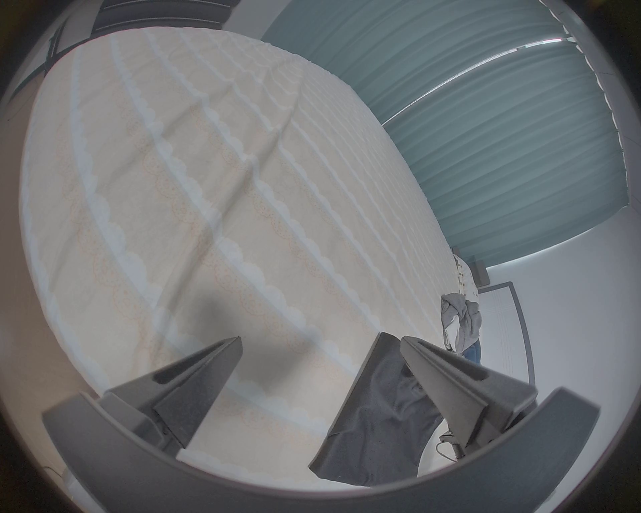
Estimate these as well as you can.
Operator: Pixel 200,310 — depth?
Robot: Somewhere near 110 millimeters.
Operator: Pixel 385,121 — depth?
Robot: Somewhere near 1150 millimeters.
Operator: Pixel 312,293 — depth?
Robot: Somewhere near 186 millimeters.
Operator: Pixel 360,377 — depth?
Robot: Somewhere near 189 millimeters.
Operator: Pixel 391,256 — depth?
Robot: Somewhere near 343 millimeters.
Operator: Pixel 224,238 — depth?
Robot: Somewhere near 138 millimeters.
